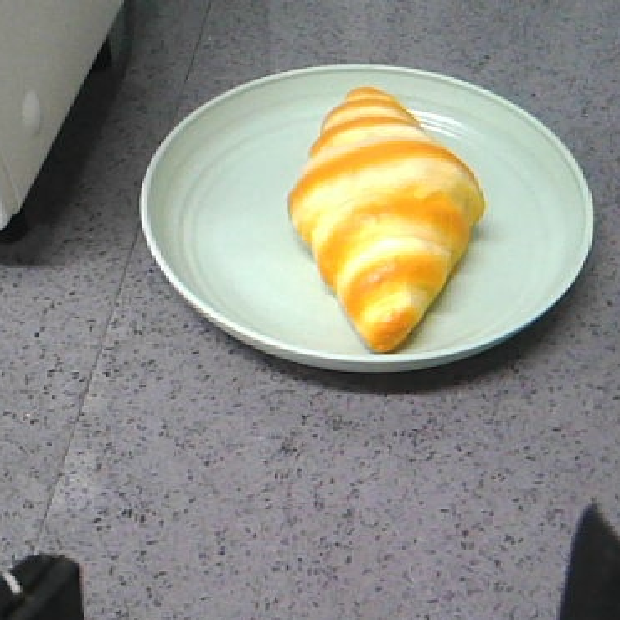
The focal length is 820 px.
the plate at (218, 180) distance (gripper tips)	12.4 inches
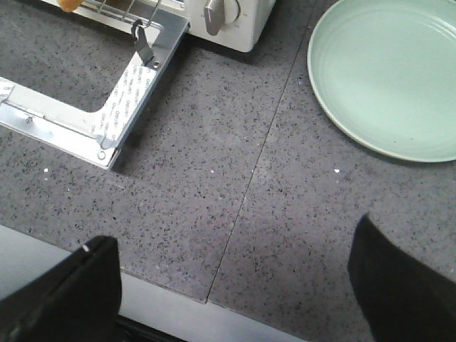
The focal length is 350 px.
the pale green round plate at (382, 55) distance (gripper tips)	13.1 inches
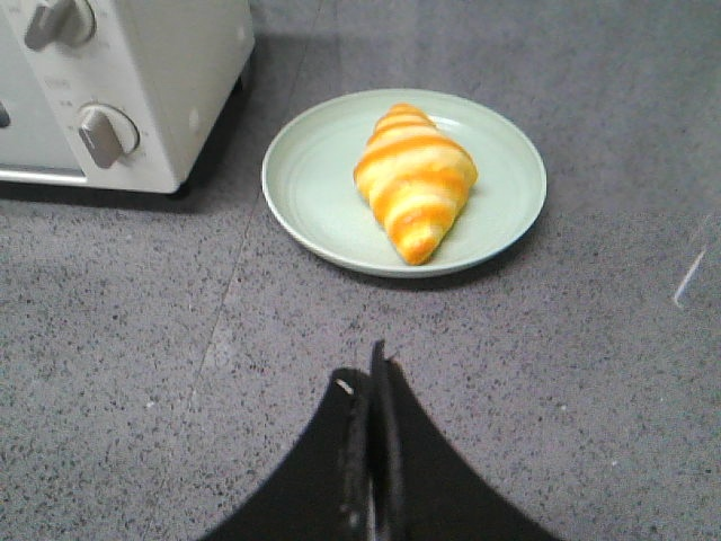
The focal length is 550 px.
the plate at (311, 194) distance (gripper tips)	11.8 inches
